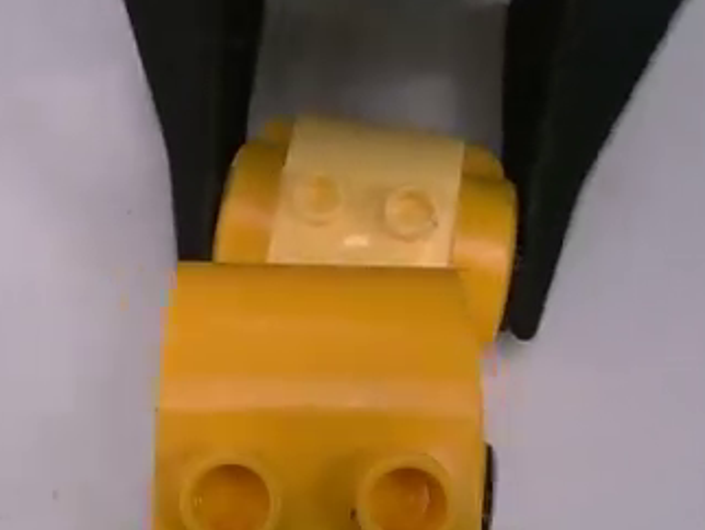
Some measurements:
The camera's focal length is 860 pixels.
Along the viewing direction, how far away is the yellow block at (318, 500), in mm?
82 mm
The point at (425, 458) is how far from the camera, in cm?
8.2 cm
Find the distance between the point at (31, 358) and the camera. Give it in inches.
7.3 in
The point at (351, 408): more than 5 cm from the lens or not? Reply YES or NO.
YES
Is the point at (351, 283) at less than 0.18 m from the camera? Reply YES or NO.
YES
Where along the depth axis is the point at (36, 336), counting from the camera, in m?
0.188 m
